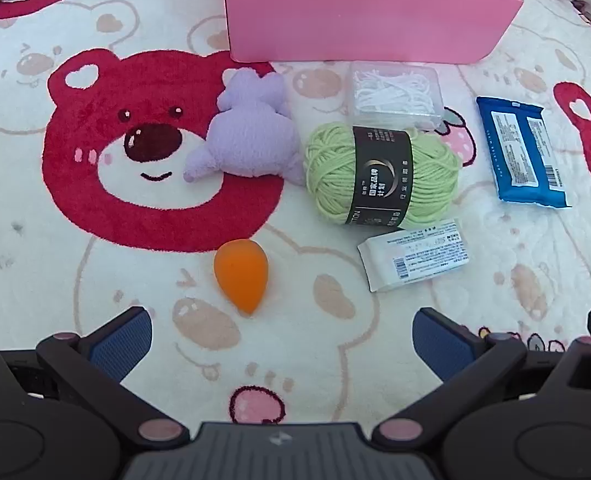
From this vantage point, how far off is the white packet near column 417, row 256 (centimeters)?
30.8 centimeters
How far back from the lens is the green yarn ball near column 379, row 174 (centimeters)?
27.7 centimeters
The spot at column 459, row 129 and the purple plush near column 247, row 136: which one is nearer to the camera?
the purple plush near column 247, row 136
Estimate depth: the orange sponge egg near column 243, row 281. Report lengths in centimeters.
28.7 centimeters
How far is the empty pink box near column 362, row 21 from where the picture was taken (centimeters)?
32.8 centimeters
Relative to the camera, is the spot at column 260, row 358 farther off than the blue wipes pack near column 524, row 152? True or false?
false
